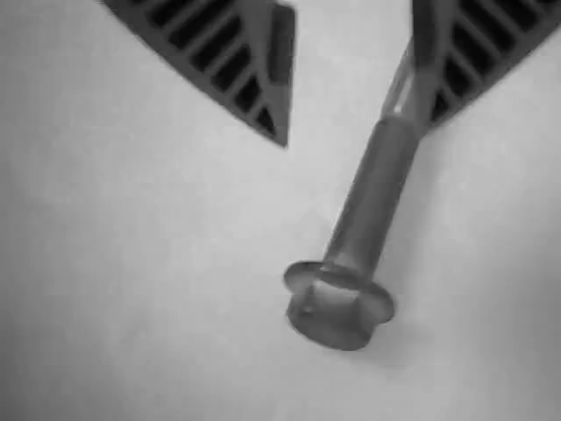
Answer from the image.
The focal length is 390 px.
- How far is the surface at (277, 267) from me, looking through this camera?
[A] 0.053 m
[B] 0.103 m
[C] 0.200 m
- C
